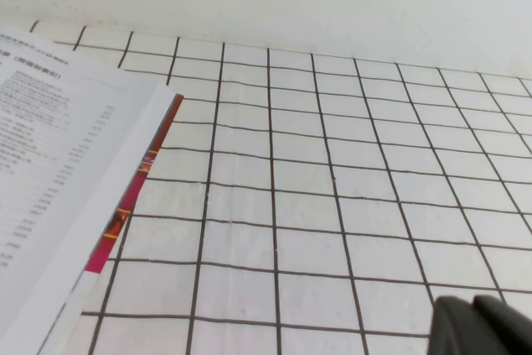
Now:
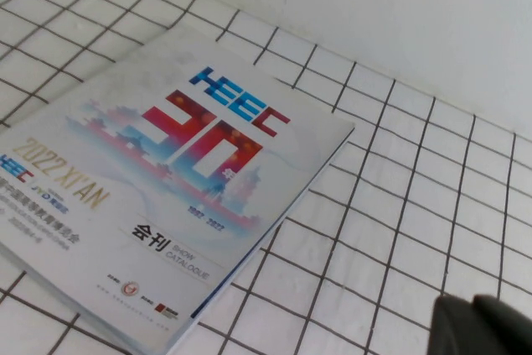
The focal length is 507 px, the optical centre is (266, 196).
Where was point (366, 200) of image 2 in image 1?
[230, 142]
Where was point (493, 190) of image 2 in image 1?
[352, 104]
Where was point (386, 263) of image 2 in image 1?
[270, 189]
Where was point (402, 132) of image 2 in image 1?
[247, 80]
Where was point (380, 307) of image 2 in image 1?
[278, 228]
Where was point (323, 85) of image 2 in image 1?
[151, 60]
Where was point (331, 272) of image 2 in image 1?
[212, 212]
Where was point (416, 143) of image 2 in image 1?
[264, 86]
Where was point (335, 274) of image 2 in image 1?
[217, 213]
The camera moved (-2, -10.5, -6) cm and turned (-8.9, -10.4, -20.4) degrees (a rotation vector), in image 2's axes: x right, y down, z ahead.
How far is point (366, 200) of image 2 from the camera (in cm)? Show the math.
In image 1: (230, 142)
Lens distortion: small
Without the rotation = (230, 142) rotated by (8.9, 10.4, 20.4) degrees = (357, 68)
Disparity in y = 68 − 200 = -132 px
Pixels from centre = 68 − 196 = -128 px
Depth = (focal length × move down − pixels from centre × move ahead) / disparity = (507 × (-10.5) − (-128) × (-6)) / (-132) = (-5323.5 − 768) / (-132) = -6091.5 / (-132) = 46.1 cm
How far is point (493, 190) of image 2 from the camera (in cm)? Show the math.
In image 1: (352, 104)
Lens distortion: small
Without the rotation = (352, 104) rotated by (8.9, 10.4, 20.4) degrees = (499, 71)
Disparity in y = 71 − 190 = -119 px
Pixels from centre = 71 − 196 = -125 px
Depth = (focal length × move down − pixels from centre × move ahead) / disparity = (507 × (-10.5) − (-125) × (-6)) / (-119) = (-5323.5 − 750) / (-119) = -6073.5 / (-119) = 51.0 cm
